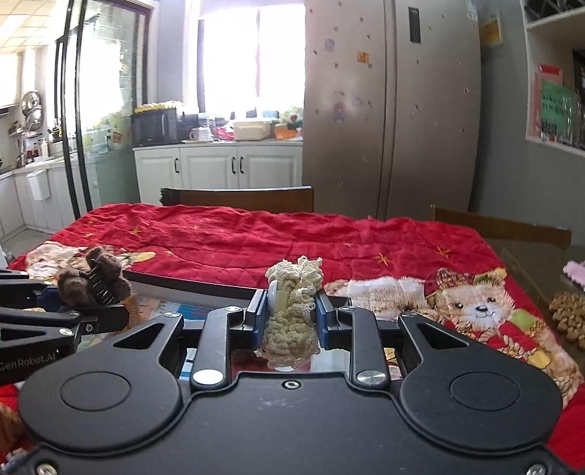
Ranking the cream crocheted hair clip at pixel [292, 311] and the red quilt at pixel [255, 236] by distance from the camera, which comes out farther?
The red quilt
Ranking point [154, 197] and the fridge at pixel [390, 105] by distance from the camera, which comes out farther?
Point [154, 197]
Ranking point [65, 112] and point [146, 107] by distance from the camera, which comes out farther?
Point [146, 107]
Ranking point [54, 221] and point [86, 144] by distance from the camera, which comes out farther?
Point [54, 221]
Camera-to-point [348, 106] range?
1.20 metres
Looking at this photo, what's the depth of point [305, 103]?
1.22 metres
